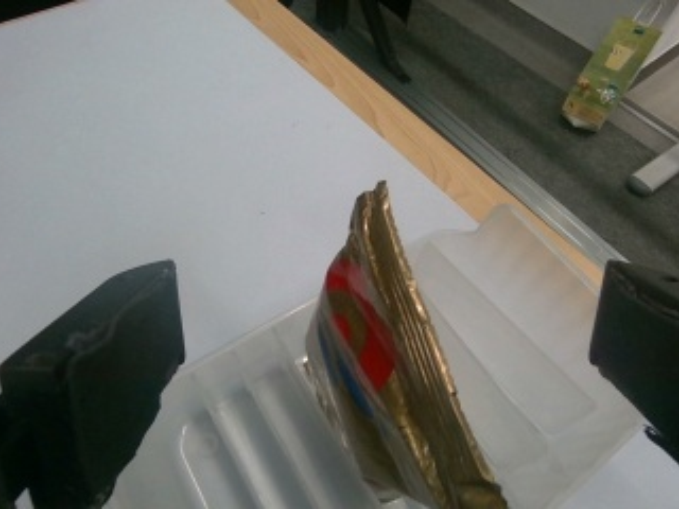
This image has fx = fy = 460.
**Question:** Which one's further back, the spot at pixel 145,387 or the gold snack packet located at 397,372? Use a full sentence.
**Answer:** Between the spot at pixel 145,387 and the gold snack packet located at 397,372, the one lying at greater depth is the gold snack packet located at 397,372.

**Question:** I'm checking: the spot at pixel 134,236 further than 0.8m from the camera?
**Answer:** Nope

